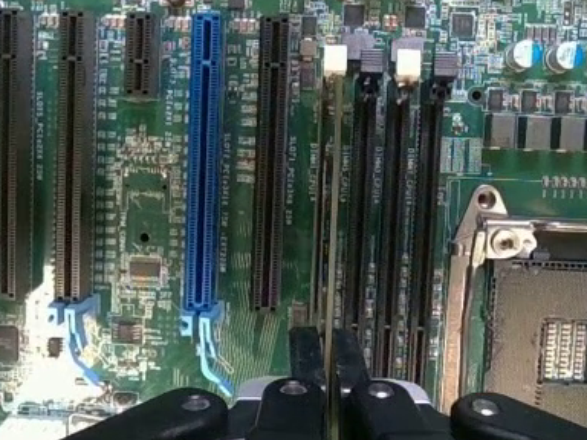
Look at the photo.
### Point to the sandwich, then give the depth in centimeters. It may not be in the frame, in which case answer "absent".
absent

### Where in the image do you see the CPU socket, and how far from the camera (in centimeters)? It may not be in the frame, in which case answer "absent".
x=572, y=333, 19.3cm

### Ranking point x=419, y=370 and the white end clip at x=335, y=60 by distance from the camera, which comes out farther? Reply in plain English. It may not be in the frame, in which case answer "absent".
From the camera's viewpoint, the farther of point x=419, y=370 and the white end clip at x=335, y=60 is point x=419, y=370.

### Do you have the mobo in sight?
Yes.

